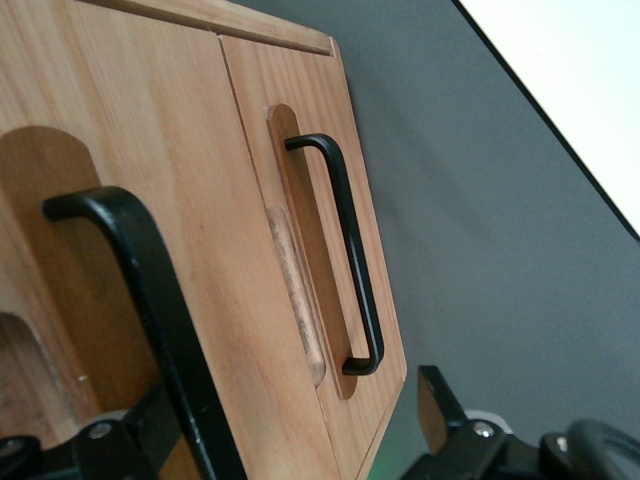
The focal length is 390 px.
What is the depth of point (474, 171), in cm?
32.0
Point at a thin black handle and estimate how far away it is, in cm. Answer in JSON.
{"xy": [114, 209], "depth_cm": 10.4}
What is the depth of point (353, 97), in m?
0.346
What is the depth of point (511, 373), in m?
0.363
